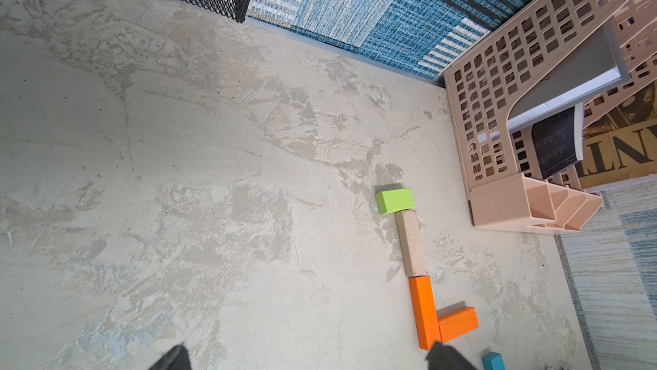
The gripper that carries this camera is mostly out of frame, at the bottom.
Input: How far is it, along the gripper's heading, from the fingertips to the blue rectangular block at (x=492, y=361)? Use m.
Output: ~0.203 m
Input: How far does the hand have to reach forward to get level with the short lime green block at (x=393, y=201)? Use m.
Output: ~0.287 m
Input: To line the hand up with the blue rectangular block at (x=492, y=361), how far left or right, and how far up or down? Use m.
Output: right by 0.263 m and down by 0.291 m
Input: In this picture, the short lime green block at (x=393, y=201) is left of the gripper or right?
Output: right
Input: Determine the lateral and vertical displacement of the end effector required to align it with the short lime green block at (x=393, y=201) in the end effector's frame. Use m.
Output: right by 0.106 m and down by 0.078 m
